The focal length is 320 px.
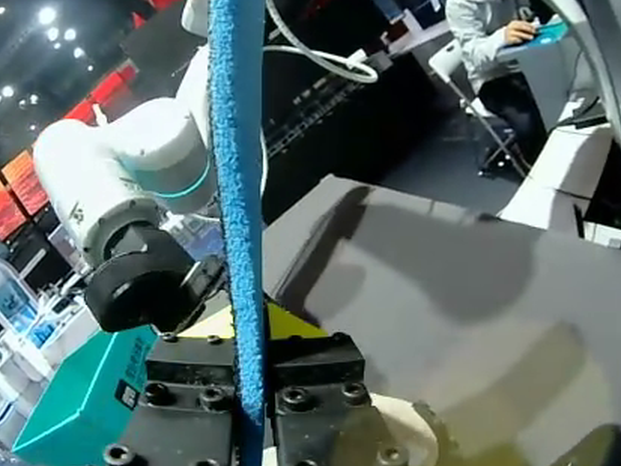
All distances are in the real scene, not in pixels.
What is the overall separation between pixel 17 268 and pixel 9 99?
3.30 metres

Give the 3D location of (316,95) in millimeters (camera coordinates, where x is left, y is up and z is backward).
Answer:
(-65, 1054, -2300)

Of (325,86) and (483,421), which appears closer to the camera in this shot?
(483,421)

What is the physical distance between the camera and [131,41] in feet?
5.58

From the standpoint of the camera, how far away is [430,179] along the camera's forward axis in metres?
2.00

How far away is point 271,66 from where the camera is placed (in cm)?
215.5

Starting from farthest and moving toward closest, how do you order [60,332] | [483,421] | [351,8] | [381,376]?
[60,332], [351,8], [381,376], [483,421]

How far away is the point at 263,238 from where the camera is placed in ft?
2.98

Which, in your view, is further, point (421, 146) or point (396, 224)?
point (421, 146)

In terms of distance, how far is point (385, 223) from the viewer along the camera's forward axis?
21.97 inches

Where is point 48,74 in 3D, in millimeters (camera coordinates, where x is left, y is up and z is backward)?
(4850, 2839, -3881)

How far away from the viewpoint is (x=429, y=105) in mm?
2542

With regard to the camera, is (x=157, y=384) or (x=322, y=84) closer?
(x=157, y=384)

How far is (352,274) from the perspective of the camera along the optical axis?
506 mm

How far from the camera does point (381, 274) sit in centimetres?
46.0

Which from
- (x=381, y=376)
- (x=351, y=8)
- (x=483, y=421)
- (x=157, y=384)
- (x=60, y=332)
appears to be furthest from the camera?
(x=60, y=332)

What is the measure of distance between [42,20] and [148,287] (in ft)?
18.30

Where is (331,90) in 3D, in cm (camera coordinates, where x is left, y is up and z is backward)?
(-18.6, 109.9, -231.4)

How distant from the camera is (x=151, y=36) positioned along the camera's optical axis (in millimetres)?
1736

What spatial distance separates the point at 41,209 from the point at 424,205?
6563mm

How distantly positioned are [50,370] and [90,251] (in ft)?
19.01

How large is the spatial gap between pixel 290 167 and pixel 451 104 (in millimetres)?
1639

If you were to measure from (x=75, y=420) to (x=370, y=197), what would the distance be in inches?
27.00
